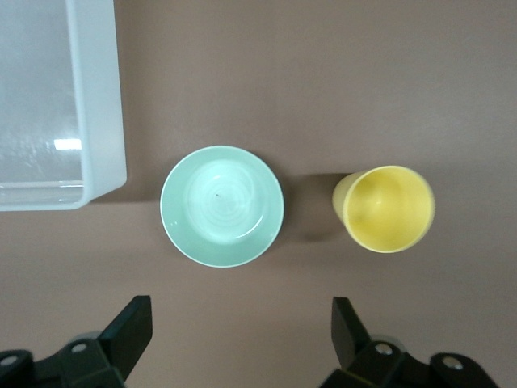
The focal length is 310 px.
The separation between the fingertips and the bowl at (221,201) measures 190 mm.
